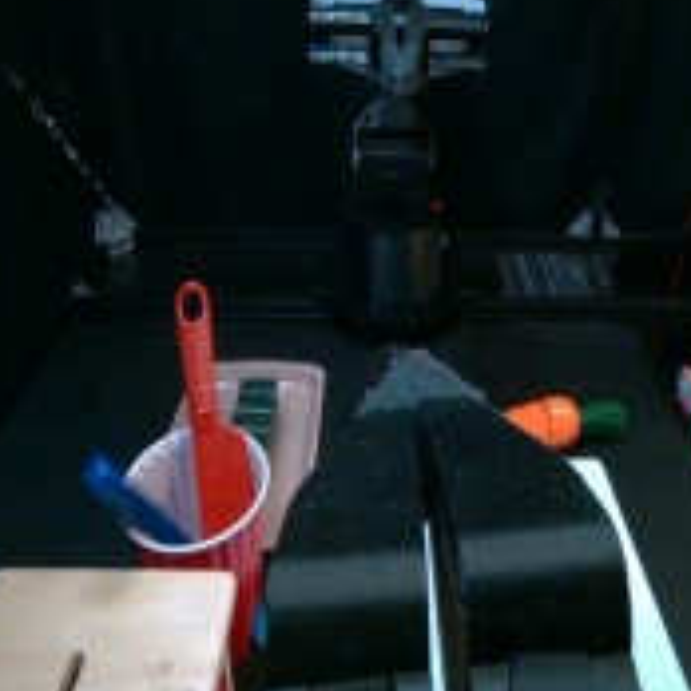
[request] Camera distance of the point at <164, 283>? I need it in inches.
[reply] 33.0
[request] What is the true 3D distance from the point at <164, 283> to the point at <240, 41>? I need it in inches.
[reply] 10.4
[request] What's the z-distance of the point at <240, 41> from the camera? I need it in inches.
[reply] 32.4
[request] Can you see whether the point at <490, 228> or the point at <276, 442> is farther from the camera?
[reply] point at <490, 228>
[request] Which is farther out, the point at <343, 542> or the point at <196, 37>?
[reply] point at <196, 37>
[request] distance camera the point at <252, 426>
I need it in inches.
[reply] 22.6
